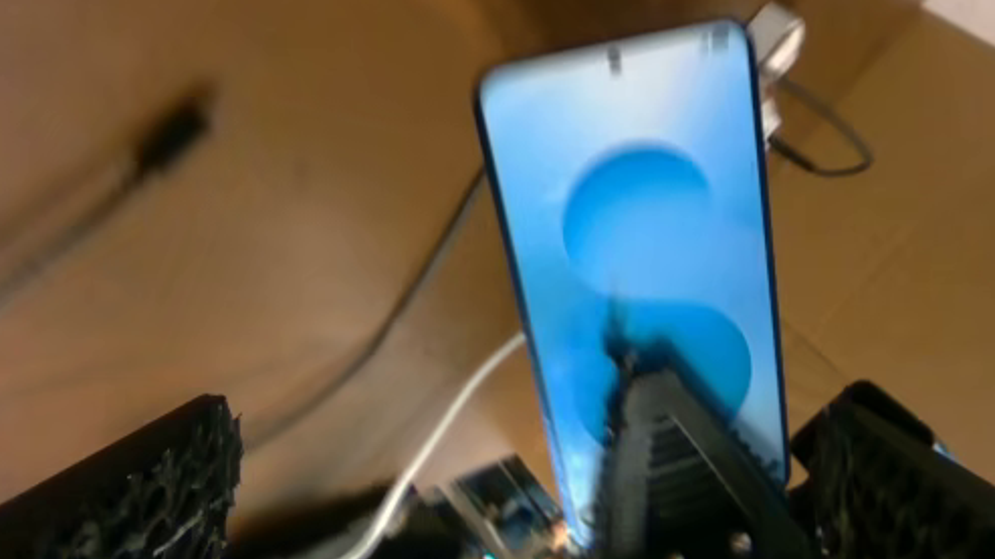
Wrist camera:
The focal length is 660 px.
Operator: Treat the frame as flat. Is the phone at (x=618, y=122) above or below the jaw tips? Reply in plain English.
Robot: The phone at (x=618, y=122) appears above the jaw tips in the frame.
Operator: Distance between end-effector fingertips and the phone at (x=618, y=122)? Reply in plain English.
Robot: Straight-line range from the fingertips to the phone at (x=618, y=122): 9.3 centimeters.
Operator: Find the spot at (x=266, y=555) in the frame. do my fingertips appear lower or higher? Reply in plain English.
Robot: In the frame, the fingertips appear higher than the spot at (x=266, y=555).
